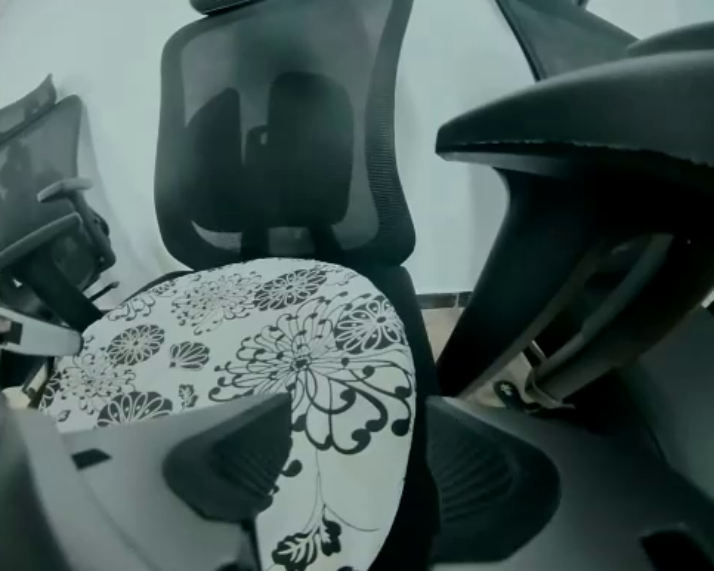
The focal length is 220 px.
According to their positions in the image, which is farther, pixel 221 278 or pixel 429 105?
pixel 429 105

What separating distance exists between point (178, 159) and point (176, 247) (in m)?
0.17

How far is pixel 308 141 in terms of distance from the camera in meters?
0.29

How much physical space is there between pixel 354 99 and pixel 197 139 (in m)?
0.27

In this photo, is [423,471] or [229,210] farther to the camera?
[229,210]

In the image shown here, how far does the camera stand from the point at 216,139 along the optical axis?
29.3cm

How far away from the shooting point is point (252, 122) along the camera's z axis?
28.3cm

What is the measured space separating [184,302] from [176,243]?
19.4 cm

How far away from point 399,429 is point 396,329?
0.07 metres

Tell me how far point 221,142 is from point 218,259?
21.0 centimetres

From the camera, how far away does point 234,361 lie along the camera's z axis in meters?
0.17

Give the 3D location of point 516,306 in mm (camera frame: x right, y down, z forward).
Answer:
(83, 11, 102)

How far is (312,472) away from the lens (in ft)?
0.29

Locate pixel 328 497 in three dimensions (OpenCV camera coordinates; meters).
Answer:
(-0.013, 0.096, 0.077)

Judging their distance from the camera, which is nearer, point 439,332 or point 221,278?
point 221,278

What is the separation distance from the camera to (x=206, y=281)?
0.29 m

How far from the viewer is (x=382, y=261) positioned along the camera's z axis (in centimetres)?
35.5

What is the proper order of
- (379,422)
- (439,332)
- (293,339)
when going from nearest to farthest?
(379,422)
(293,339)
(439,332)

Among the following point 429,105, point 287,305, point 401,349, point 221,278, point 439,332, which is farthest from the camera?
point 439,332

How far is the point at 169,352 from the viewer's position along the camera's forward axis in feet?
0.61

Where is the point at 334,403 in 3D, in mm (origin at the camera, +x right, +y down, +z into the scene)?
(-13, 66, 116)

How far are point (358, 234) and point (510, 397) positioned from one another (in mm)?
359

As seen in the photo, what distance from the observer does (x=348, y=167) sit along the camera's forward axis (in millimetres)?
291
